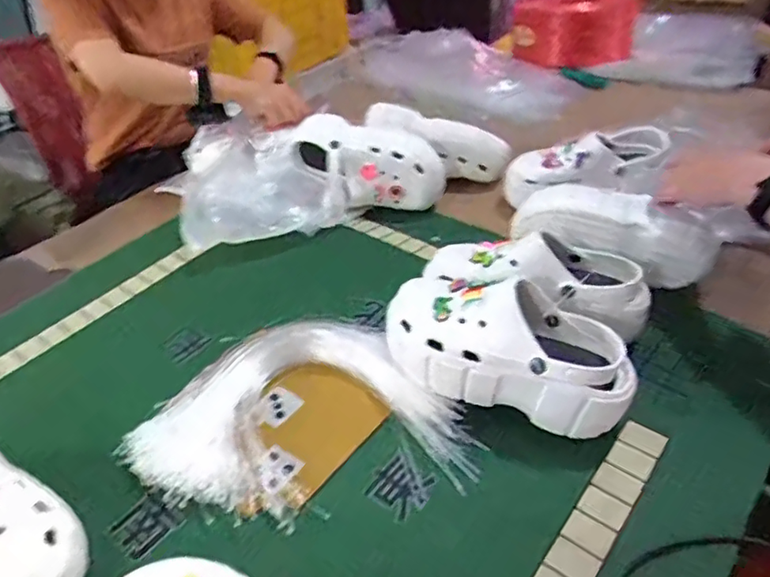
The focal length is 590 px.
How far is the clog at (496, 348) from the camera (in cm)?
61.1
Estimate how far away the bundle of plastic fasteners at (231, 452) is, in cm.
59.8
